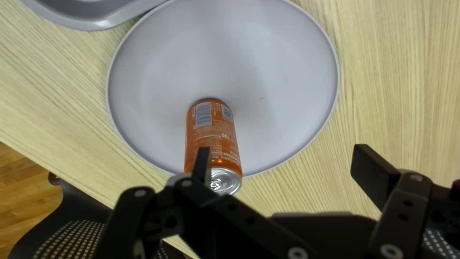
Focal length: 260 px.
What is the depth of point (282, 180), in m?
0.444
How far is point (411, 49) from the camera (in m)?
0.306
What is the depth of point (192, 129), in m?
0.275
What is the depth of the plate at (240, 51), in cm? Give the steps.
Physical size ≈ 25.7 cm
Opposite edges: (106, 88), (337, 88)
Apparent size = 337 - 106 = 231 px
Distance from the camera = focal length * physical size / apparent size = 260 * 25.7 / 231 = 28.9 cm
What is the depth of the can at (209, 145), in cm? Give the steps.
Physical size ≈ 5.3 cm
Opposite edges: (185, 145), (237, 147)
Apparent size = sqrt((237 - 185)^2 + (147 - 145)^2) = 52 px
Distance from the camera = focal length * physical size / apparent size = 260 * 5.3 / 52 = 26.5 cm
